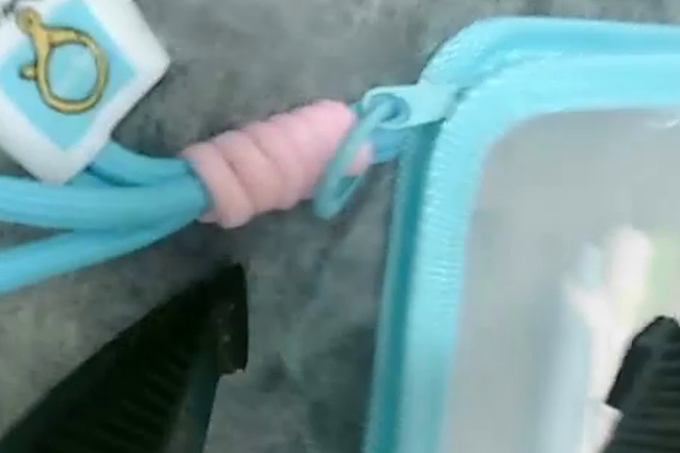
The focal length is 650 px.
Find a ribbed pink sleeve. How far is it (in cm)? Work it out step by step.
Location: (270, 163)
Opposite edges: (261, 120), (292, 207)
Apparent size = √((292 - 261)² + (207 - 120)²) = 92 px
True size ≈ 1.7 cm
Distance from the camera = focal length · true size / apparent size = 650 · 1.7 / 92 = 12.0 cm
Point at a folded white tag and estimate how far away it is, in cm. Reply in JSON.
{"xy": [34, 35], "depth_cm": 9.1}
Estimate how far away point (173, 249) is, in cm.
11.5
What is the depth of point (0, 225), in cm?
10.0
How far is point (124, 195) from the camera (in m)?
0.10
